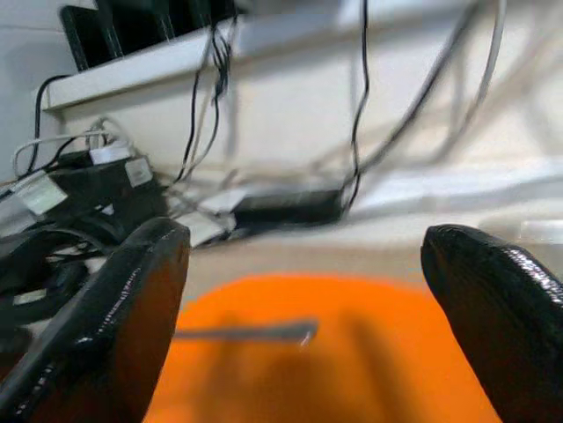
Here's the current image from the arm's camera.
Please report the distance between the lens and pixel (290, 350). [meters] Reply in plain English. The distance from the camera to pixel (290, 350) is 0.213 m.
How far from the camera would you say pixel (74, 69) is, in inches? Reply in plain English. The distance from the camera to pixel (74, 69) is 25.9 in.
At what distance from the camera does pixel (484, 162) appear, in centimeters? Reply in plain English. Measured from the camera, pixel (484, 162) is 38.3 cm away.
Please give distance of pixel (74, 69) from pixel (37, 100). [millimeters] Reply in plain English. Pixel (37, 100) lies at a distance from pixel (74, 69) of about 100 mm.
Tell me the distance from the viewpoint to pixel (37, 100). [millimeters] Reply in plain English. The distance from the camera to pixel (37, 100) is 601 mm.
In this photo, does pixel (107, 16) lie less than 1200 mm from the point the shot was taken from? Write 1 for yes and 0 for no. 1
